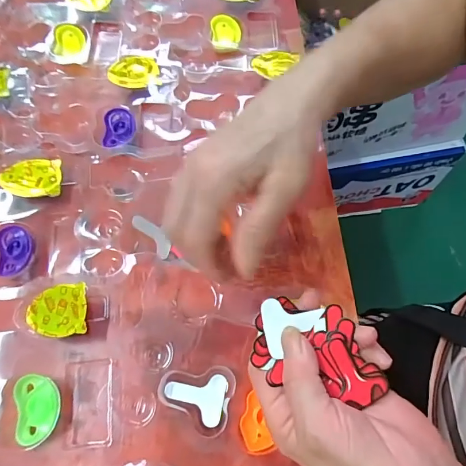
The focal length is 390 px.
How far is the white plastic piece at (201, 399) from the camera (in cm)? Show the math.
Opposite edges: (163, 390), (228, 390)
Physical size ≈ 4.8 cm
Size in the image = 228 - 163 = 65 px
Depth = focal length · physical size / size in the image = 390 · 4.8 / 65 = 28.8 cm
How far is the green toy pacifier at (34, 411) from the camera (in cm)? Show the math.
Opposite edges: (29, 373), (32, 449)
Physical size ≈ 5.5 cm
Size in the image = √((32 - 29)² + (449 - 373)²) = 76 px
Depth = focal length · physical size / size in the image = 390 · 5.5 / 76 = 28.2 cm
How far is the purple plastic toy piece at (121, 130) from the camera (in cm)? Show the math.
Opposite edges: (119, 107), (119, 146)
Physical size ≈ 3.9 cm
Size in the image = 146 - 107 = 39 px
Depth = focal length · physical size / size in the image = 390 · 3.9 / 39 = 39.0 cm
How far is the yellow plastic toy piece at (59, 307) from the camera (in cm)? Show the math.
Opposite edges: (25, 311), (87, 311)
Physical size ≈ 4.8 cm
Size in the image = 87 - 25 = 62 px
Depth = focal length · physical size / size in the image = 390 · 4.8 / 62 = 30.2 cm
